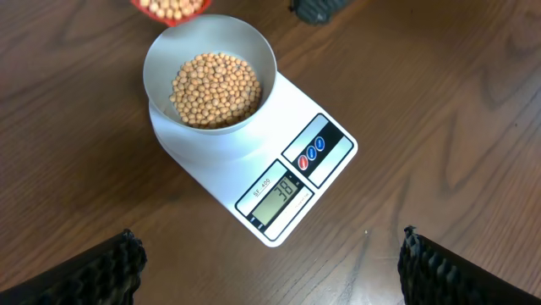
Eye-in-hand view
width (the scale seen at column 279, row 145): 15 cm.
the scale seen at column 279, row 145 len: 22 cm.
